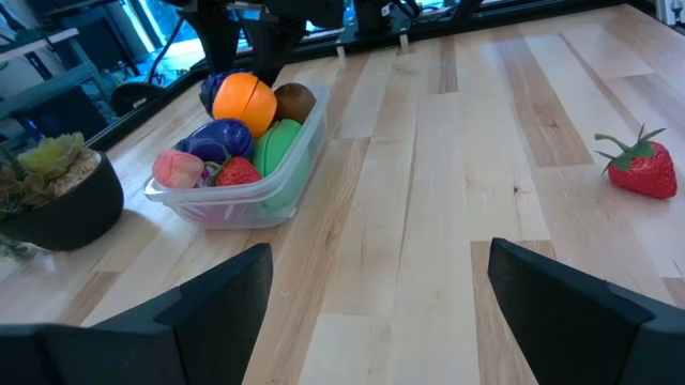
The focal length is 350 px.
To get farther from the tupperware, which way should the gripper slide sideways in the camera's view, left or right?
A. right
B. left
A
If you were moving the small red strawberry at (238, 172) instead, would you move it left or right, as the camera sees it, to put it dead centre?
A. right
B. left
A
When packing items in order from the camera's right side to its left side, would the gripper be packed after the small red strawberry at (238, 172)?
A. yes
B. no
B
